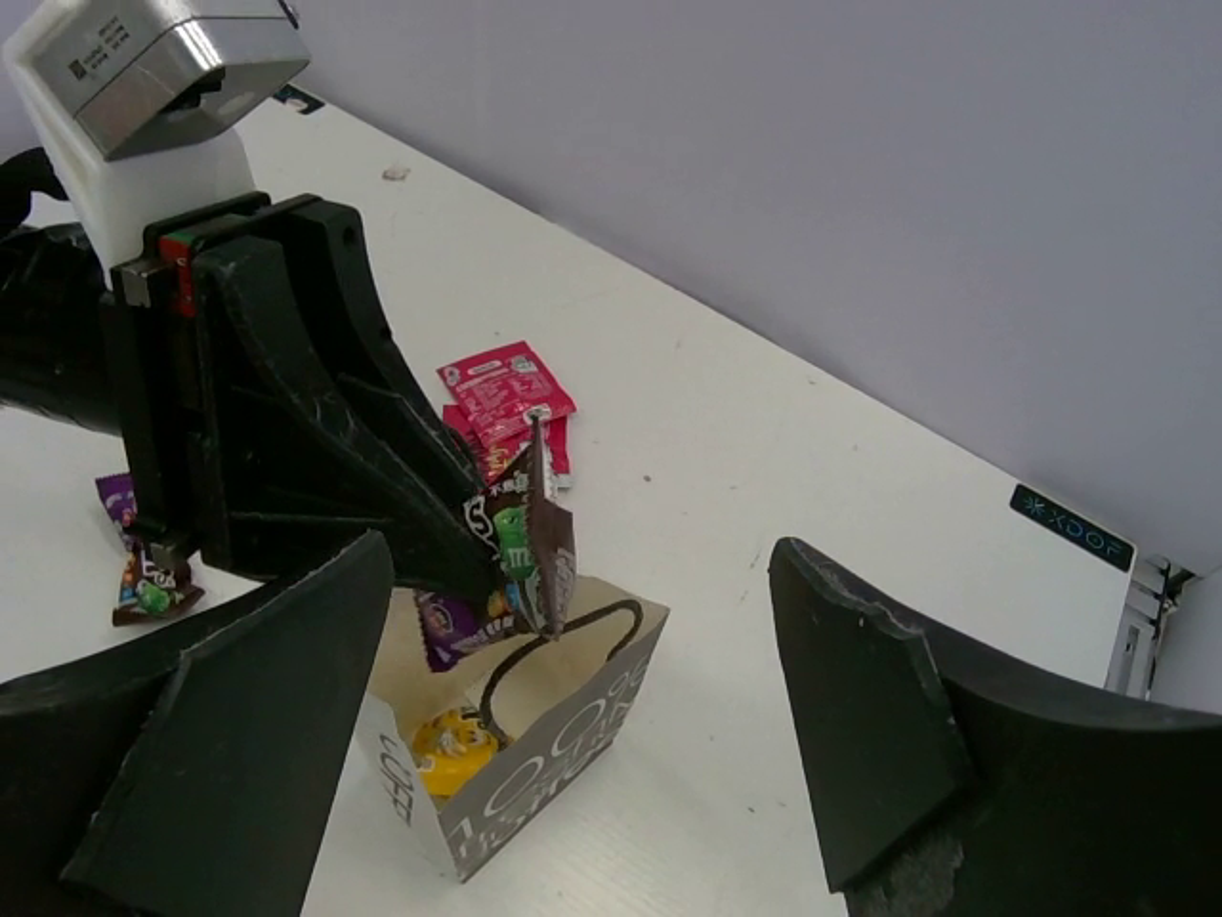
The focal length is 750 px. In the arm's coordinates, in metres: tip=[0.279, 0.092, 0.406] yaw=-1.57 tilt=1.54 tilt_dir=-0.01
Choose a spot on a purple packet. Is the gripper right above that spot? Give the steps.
Purple packet: at (453, 618)
Spot straight below the gripper: (521, 878)
Error right in the picture ~ -0.034 m
Error up in the picture ~ 0.034 m
Picture right, in the arm's axes = (cos(yaw), sin(yaw)) = (cos(-1.57), sin(-1.57)) = (0.001, -1.000)
Picture up, in the arm's axes = (-sin(yaw), cos(yaw)) = (1.000, 0.001)
Move = error right * picture right + error up * picture up = -0.034 * (0.001, -1.000) + 0.034 * (1.000, 0.001) = (0.034, 0.034) m
Target = tip + move = (0.279, 0.092) + (0.034, 0.034) = (0.313, 0.126) m
Length of the move = sqrt(0.034**2 + 0.034**2) = 0.048 m
Lined up (within 0.02 m)? 0.048 >= 0.02, so no
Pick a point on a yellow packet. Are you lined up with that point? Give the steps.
Yellow packet: at (453, 749)
Spot straight below the gripper: (521, 878)
Error right in the picture ~ -0.034 m
Error up in the picture ~ 0.014 m
Picture right, in the arm's axes = (cos(yaw), sin(yaw)) = (cos(-1.57), sin(-1.57)) = (0.001, -1.000)
Picture up, in the arm's axes = (-sin(yaw), cos(yaw)) = (1.000, 0.001)
Move = error right * picture right + error up * picture up = -0.034 * (0.001, -1.000) + 0.014 * (1.000, 0.001) = (0.014, 0.034) m
Target = tip + move = (0.279, 0.092) + (0.014, 0.034) = (0.293, 0.126) m
Length of the move = sqrt(0.014**2 + 0.034**2) = 0.037 m
Lined up (within 0.02 m)? 0.037 >= 0.02, so no
